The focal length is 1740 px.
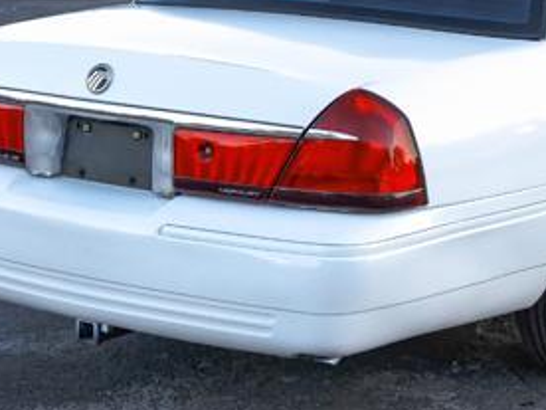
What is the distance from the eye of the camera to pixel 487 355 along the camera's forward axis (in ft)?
17.6

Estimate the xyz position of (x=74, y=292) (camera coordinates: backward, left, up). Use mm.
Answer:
(-4545, 510, -224)

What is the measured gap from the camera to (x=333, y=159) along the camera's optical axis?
4.25m

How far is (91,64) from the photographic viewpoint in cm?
461

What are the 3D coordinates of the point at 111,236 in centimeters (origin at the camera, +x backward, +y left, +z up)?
(-442, 40, -8)

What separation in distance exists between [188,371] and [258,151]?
115 centimetres

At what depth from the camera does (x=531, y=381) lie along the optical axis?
512 centimetres

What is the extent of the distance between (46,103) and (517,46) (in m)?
1.29

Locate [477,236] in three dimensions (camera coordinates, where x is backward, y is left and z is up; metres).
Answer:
(-4.47, -0.53, -0.08)

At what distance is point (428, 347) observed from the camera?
5.45m

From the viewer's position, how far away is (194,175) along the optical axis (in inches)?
173

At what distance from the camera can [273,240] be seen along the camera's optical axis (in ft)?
13.9

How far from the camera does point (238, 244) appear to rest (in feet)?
14.0

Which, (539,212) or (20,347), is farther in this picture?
(20,347)

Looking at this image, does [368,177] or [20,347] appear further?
[20,347]

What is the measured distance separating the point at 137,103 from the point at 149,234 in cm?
35

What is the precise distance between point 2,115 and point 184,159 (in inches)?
25.4

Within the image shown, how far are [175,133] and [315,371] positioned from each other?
110cm

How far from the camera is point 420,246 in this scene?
170 inches

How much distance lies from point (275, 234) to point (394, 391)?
3.25 ft
